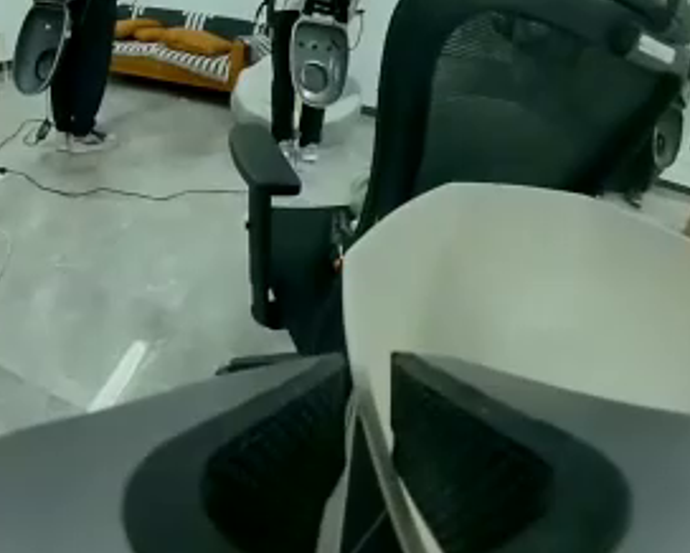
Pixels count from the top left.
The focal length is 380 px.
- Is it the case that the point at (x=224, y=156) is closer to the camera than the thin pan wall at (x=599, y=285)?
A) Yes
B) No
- B
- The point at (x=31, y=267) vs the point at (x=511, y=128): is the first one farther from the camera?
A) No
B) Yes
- B
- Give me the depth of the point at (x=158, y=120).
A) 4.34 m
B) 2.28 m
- B
